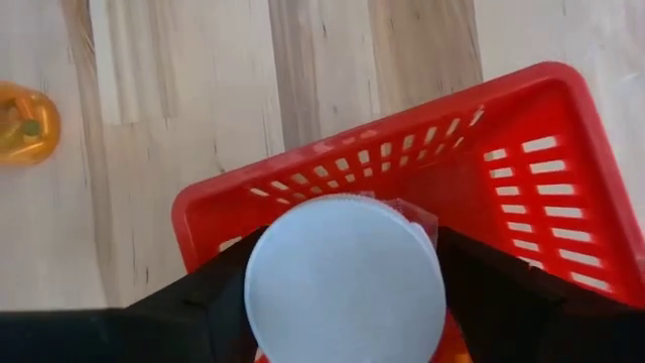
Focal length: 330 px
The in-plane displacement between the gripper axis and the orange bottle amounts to 150 mm left and 29 mm up.
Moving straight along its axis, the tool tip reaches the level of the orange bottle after 52 mm.
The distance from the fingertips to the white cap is 40 mm.
